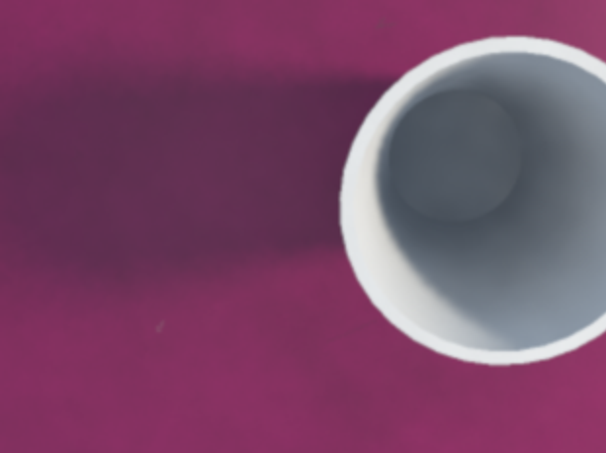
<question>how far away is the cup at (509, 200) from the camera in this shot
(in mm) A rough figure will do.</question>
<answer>Approx. 299 mm</answer>
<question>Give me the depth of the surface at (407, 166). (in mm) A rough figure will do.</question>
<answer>Approx. 303 mm</answer>
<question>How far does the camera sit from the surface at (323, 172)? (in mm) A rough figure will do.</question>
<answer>Approx. 310 mm</answer>
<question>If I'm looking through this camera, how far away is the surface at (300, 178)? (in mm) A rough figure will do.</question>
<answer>Approx. 311 mm</answer>
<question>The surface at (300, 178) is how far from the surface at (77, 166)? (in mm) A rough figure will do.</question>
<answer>Approx. 80 mm</answer>
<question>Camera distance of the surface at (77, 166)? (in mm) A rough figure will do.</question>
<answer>Approx. 315 mm</answer>
